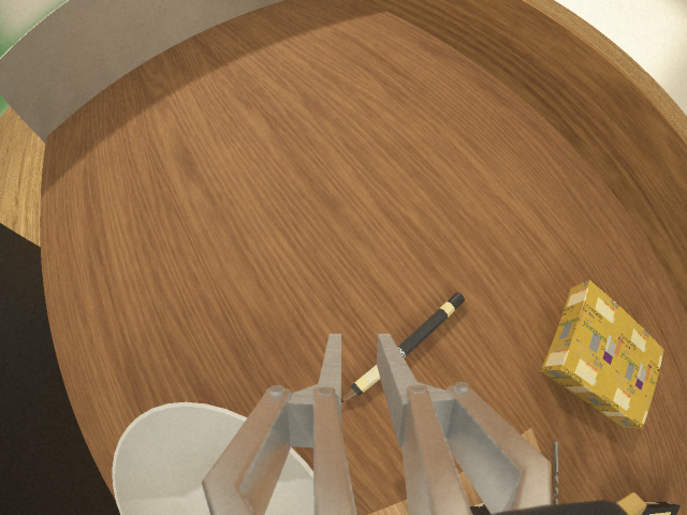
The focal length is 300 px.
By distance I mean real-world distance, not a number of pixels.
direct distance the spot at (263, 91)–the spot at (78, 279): 32.7 centimeters.
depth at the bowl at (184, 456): 18.8 centimeters.
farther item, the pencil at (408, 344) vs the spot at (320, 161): The spot at (320, 161).
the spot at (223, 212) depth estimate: 27.7 centimeters.
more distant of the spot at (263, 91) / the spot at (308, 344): The spot at (263, 91).
